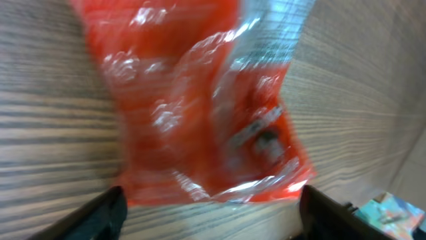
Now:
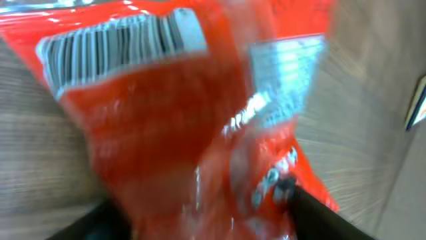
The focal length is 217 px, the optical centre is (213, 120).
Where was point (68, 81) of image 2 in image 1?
out of view
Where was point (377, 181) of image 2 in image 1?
[400, 130]
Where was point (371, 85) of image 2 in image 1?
[405, 13]
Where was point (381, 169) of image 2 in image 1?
[407, 118]
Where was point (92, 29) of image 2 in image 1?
out of view
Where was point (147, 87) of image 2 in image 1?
out of view
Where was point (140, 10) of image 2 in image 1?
out of view
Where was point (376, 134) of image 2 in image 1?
[405, 76]
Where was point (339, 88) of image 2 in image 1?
[363, 12]
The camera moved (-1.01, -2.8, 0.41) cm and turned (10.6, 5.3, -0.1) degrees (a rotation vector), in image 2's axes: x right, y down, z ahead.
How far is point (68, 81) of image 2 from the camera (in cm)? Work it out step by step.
Match in image 1: out of view, so can't triangulate
Depth ≈ 7.2 cm
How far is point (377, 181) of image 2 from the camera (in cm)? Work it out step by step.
Match in image 1: (400, 130)
Lens distortion: small
With the camera's turn undone = (400, 130) rotated by (-10.6, -5.3, 0.1) degrees = (372, 169)
Parallax in y = 169 − 181 = -12 px
Pixels from centre = 169 − 120 = 49 px
Depth = (focal length × move down − pixels from centre × move ahead) ÷ parallax = (217 × (-2.8) − 49 × 0.41) ÷ (-12) = (-607.6 − 20.09) ÷ (-12) = -627.69 ÷ (-12) = 52.3 cm
